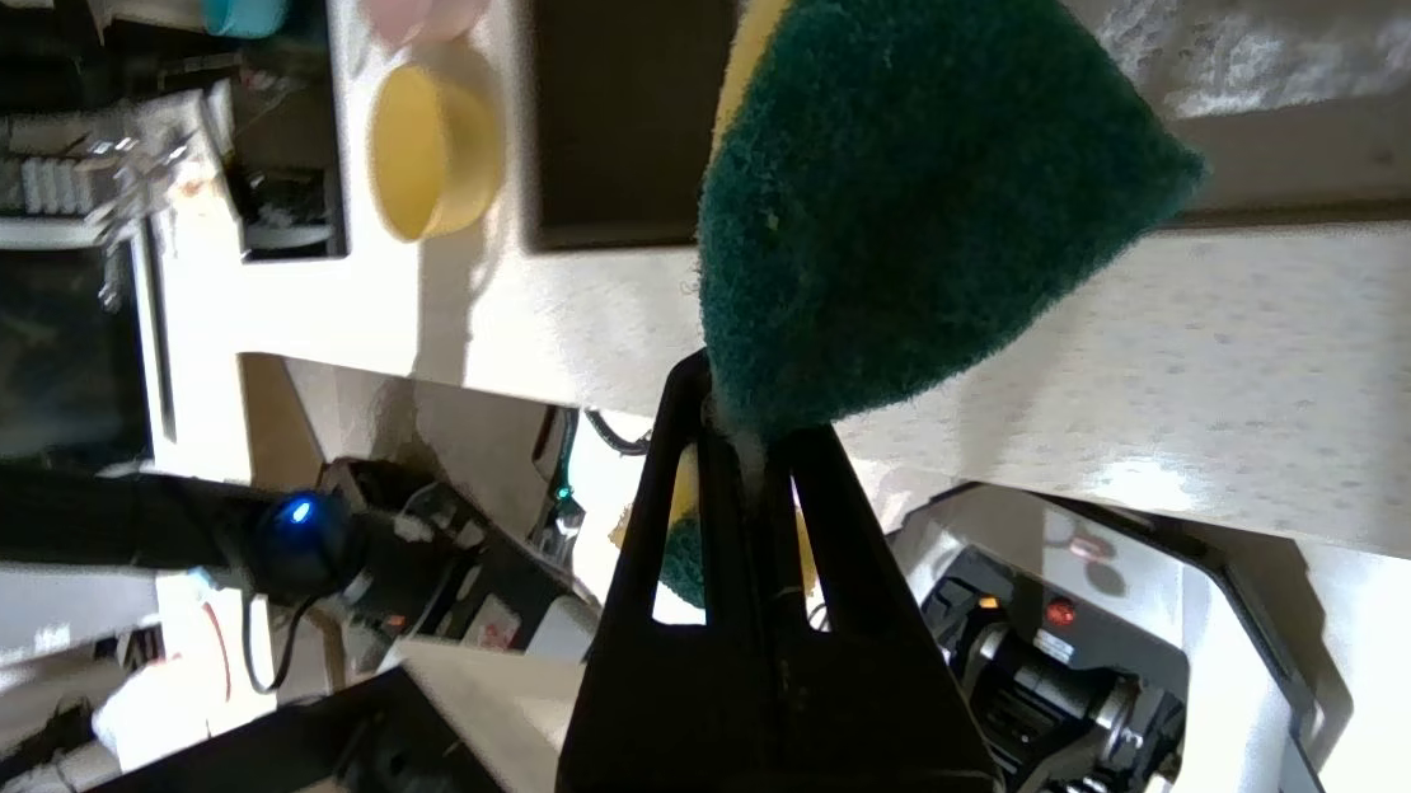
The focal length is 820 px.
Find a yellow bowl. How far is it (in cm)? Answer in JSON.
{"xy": [421, 146], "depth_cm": 65.9}
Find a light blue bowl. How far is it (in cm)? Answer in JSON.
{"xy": [234, 9], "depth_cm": 75.9}
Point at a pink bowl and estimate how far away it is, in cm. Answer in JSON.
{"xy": [432, 3], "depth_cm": 54.6}
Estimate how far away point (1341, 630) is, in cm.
95.8
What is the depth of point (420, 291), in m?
0.689
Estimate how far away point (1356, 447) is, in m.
0.250
